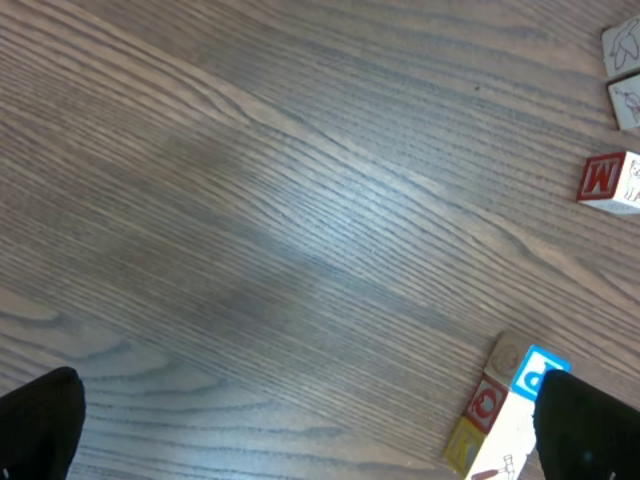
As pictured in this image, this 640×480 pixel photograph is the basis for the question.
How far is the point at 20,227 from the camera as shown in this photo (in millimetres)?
236

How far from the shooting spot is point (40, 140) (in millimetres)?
235

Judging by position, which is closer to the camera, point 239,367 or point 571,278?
point 239,367

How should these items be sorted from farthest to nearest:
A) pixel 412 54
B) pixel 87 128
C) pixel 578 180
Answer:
pixel 578 180
pixel 412 54
pixel 87 128

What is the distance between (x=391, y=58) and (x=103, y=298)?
8.78 inches

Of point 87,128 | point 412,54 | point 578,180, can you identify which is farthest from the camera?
point 578,180

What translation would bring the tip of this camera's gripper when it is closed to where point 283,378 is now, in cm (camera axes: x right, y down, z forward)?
(-1.8, 5.1, 16.9)

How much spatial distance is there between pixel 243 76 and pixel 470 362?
0.227 metres

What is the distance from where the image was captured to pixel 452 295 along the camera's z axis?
27.9 cm

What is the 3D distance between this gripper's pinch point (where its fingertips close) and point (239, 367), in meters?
0.176

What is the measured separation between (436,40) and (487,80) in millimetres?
41

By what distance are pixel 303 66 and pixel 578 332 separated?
24.9cm

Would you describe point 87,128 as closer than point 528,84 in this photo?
Yes

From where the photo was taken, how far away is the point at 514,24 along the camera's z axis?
27.7cm

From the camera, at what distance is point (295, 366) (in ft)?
0.870

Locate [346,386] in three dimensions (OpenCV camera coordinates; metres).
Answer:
(0.016, 0.091, 0.271)

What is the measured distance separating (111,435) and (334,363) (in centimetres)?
13.9

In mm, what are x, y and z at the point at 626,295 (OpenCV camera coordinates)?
(207, 38, 299)

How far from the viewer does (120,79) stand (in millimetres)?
241

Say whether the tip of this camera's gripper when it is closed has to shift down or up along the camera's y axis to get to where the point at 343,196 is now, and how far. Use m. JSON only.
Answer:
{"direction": "up", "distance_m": 0.060}

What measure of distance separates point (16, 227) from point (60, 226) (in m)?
0.024

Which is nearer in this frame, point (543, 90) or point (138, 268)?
point (138, 268)

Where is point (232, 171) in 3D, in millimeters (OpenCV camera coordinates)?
(-52, -40, 253)

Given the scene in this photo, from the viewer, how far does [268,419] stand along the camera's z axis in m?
0.264

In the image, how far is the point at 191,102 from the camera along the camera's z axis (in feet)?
0.812

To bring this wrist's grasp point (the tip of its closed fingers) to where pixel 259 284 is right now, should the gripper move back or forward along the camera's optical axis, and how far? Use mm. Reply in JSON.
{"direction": "forward", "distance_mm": 164}

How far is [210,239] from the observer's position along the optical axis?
0.253 meters
